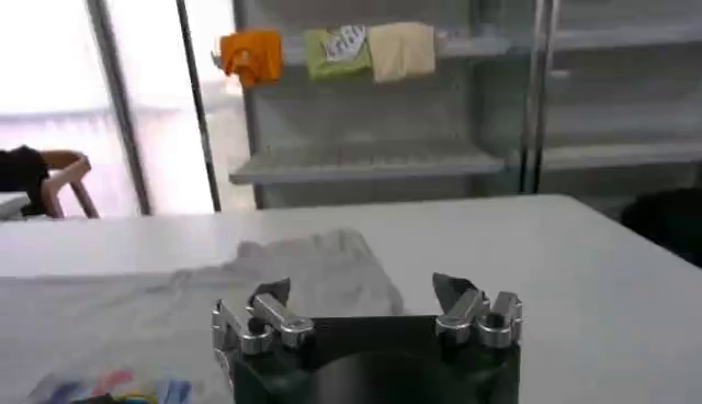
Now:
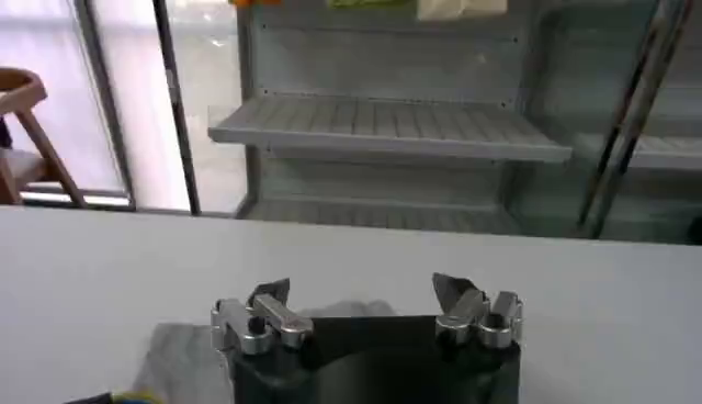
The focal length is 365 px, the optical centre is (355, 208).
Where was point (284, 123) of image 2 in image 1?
[286, 166]
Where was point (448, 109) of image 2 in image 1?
[412, 144]
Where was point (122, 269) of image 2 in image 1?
[212, 232]
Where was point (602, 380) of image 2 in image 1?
[461, 243]
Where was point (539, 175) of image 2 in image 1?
[490, 186]
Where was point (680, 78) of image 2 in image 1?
[585, 102]
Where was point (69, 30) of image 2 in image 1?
[104, 114]
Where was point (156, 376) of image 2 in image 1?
[247, 260]
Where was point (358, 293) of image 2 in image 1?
[342, 229]
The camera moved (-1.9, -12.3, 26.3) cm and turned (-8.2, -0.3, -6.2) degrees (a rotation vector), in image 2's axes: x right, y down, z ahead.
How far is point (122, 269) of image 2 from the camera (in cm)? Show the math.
In image 1: (212, 232)
Lens distortion: small
Without the rotation = (212, 232) rotated by (8.2, 0.3, 6.2) degrees = (215, 164)
Shift in y = 164 - 269 = -105 px
Pixels from centre = 164 - 208 = -44 px
Depth = (focal length * move down - pixels from centre * move ahead) / shift = (365 * (-12.3) - (-44) * 26.3) / (-105) = (-4489.5 - (-1157.2)) / (-105) = -3332.3 / (-105) = 31.7 cm
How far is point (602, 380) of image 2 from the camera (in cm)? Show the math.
In image 1: (461, 243)
Lens distortion: small
Without the rotation = (461, 243) rotated by (8.2, 0.3, 6.2) degrees = (461, 202)
Shift in y = 202 - 380 = -178 px
Pixels from centre = 202 - 208 = -6 px
Depth = (focal length * move down - pixels from centre * move ahead) / shift = (365 * (-12.3) - (-6) * 26.3) / (-178) = (-4489.5 - (-157.8)) / (-178) = -4331.7 / (-178) = 24.3 cm
